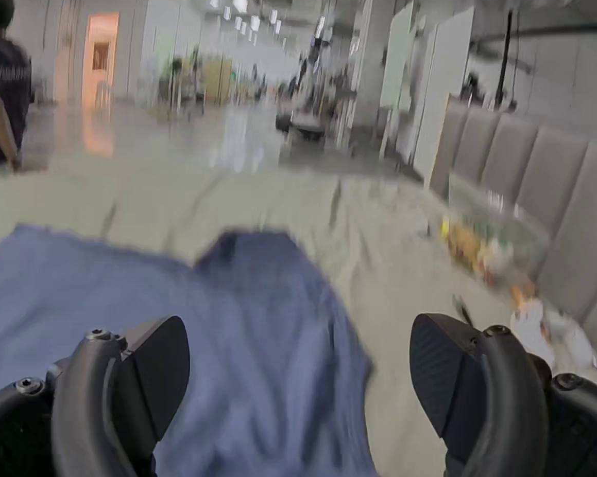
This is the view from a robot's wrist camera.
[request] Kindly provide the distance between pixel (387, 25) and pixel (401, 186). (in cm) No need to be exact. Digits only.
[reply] 533
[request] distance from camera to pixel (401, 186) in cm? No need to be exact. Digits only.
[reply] 103
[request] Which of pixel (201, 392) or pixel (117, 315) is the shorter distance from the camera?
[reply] pixel (201, 392)
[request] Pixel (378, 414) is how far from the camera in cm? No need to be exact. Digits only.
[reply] 30
